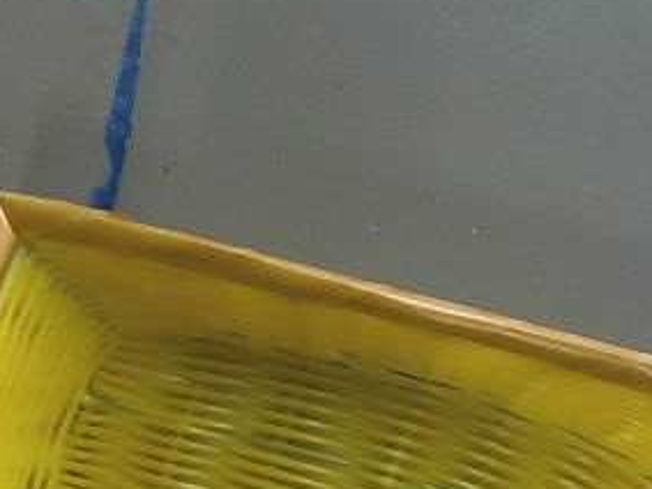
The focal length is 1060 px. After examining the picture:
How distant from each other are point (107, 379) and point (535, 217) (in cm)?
17.1

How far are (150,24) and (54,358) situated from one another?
5.31 inches

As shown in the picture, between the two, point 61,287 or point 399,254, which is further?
point 399,254

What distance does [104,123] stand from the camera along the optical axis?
420 mm

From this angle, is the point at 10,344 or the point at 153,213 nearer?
the point at 10,344

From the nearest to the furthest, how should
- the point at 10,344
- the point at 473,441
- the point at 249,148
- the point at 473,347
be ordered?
the point at 473,347 < the point at 10,344 < the point at 473,441 < the point at 249,148

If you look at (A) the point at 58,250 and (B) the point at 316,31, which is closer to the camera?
(A) the point at 58,250

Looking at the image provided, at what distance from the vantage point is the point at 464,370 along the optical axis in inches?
14.35

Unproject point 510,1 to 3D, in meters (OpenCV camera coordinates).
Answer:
(0.071, -0.093, 0.406)

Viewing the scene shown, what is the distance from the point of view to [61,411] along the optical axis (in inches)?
15.41

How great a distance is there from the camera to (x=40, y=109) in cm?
42.3

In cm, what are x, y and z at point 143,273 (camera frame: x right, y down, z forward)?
(-6.0, 1.0, 35.7)

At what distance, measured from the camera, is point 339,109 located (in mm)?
410

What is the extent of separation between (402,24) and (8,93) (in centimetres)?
15.5

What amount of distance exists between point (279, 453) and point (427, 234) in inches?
3.87

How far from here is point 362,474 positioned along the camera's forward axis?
0.388 meters

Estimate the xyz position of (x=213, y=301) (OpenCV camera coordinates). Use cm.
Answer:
(-3.8, 1.9, 36.3)

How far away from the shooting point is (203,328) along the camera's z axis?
387 millimetres

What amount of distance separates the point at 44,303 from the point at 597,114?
0.212m

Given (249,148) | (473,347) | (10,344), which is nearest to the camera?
(473,347)

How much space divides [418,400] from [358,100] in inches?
4.58

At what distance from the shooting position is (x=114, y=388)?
1.307 feet

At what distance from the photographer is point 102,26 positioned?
1.387 feet
